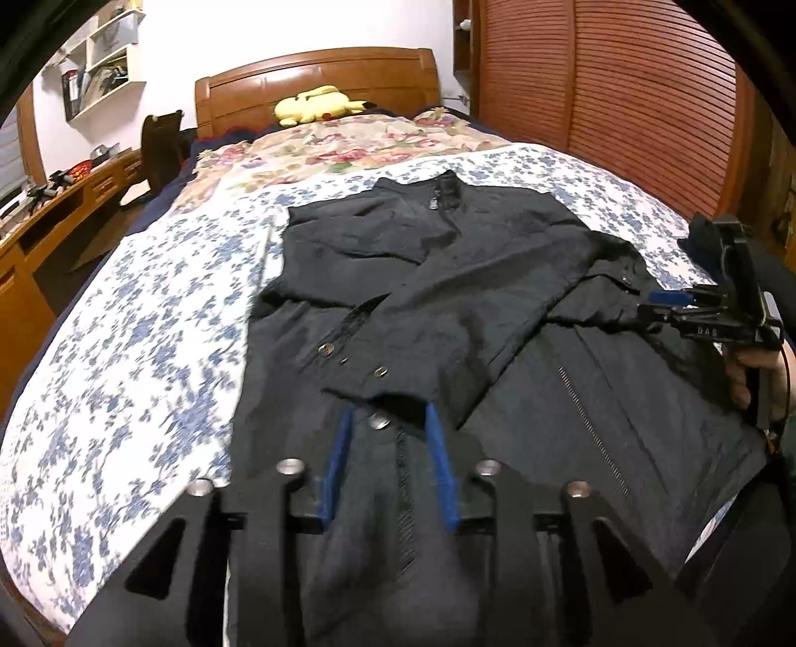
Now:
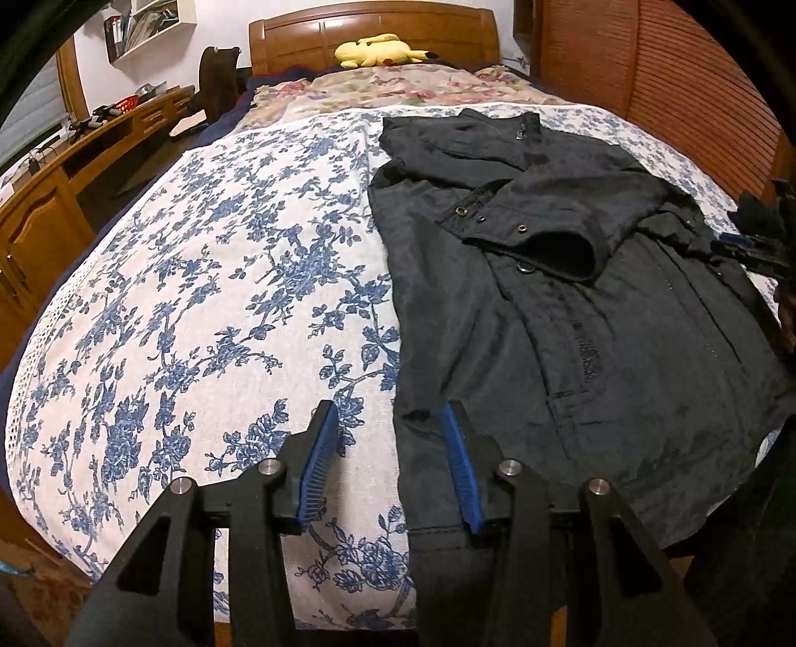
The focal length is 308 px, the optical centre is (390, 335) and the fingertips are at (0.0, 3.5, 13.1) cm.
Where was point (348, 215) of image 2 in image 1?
[228, 355]
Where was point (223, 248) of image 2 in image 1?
[134, 386]
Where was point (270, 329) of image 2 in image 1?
[163, 485]
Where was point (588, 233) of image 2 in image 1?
[436, 388]
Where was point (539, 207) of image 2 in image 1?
[405, 338]
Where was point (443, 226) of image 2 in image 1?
[304, 373]
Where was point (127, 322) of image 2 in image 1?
[72, 451]
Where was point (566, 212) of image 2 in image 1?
[431, 345]
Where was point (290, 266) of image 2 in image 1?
[181, 413]
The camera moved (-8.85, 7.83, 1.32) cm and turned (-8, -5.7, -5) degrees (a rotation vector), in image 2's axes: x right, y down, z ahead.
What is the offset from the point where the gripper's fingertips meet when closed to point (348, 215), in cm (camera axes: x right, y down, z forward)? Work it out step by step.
In image 1: (228, 355)
Lens distortion: too large to triangulate
Depth by eye ≈ 26.5 cm
Right of the camera ≈ -3.9 cm
Down from the camera ≈ -11.0 cm
Offset = (right, down, depth) - fingertips = (-3.9, -11.0, 26.5) - (0.0, 3.5, 13.1) = (-3.9, -14.5, 13.4) cm
Between the fingers? no
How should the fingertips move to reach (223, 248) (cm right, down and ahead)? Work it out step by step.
In image 1: (134, 386)
Lens distortion: too large to triangulate
Depth by eye ≈ 25.4 cm
Right of the camera ≈ -15.9 cm
Down from the camera ≈ -8.3 cm
Offset = (right, down, depth) - fingertips = (-15.9, -8.3, 25.4) - (0.0, 3.5, 13.1) = (-15.9, -11.8, 12.3) cm
Between the fingers? no
